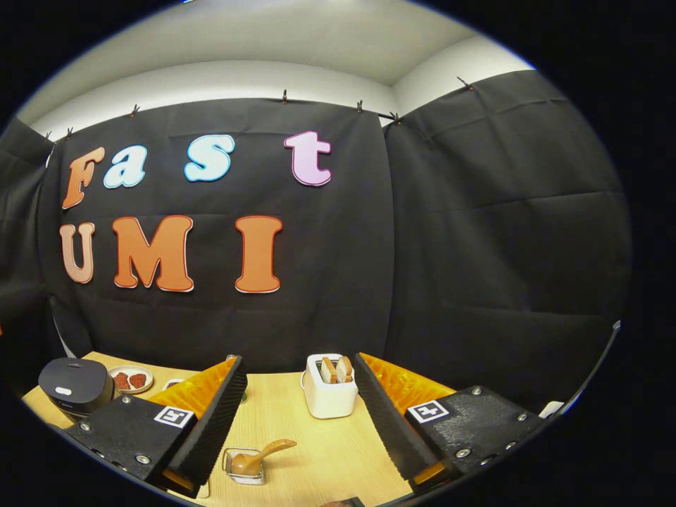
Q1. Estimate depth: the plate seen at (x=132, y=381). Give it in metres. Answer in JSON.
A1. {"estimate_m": 0.417}

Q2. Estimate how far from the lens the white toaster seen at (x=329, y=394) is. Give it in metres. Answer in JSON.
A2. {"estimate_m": 0.460}

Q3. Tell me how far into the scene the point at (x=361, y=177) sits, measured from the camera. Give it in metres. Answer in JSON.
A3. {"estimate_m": 0.906}

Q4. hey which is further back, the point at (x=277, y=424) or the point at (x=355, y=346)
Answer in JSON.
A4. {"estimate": "point at (x=355, y=346)"}

